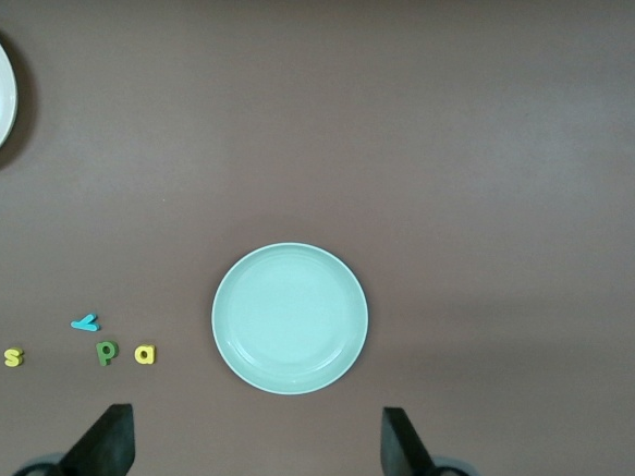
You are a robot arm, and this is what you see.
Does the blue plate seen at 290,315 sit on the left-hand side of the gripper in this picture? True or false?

False

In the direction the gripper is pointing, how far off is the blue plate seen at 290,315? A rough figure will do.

15in.

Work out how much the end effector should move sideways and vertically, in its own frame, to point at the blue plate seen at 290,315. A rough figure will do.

Right: 1in and down: 2in.

